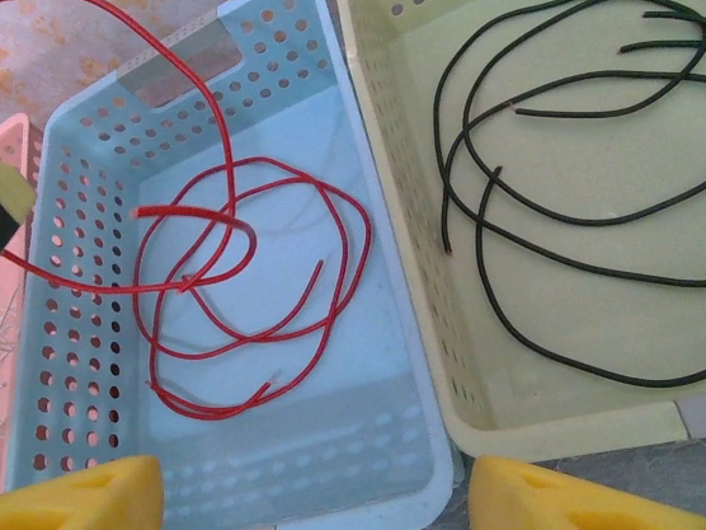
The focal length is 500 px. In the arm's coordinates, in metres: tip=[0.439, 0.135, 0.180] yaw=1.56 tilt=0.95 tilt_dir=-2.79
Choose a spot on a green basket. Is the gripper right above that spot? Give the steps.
Green basket: pixel (412, 245)
Going straight down, the gripper lands at: (424, 490)
Gap right in the image ≈ 0.003 m
Gap up in the image ≈ 0.088 m
Image right, in the arm's axes = (cos(yaw), sin(yaw)) = (cos(1.56), sin(1.56)) = (0.011, 1.000)
Image up, in the arm's axes = (-sin(yaw), cos(yaw)) = (-1.000, 0.011)
Move = gap right * image right + gap up * image up = 0.003 * (0.011, 1.000) + 0.088 * (-1.000, 0.011) = (-0.088, 0.004) m
Target = tip + move = (0.439, 0.135) + (-0.088, 0.004) = (0.351, 0.139) m
Length of the move = sqrt((-0.088)^2 + 0.004^2) = 0.088 m
Lined up (within 0.02 m)? 0.088 >= 0.02, so no
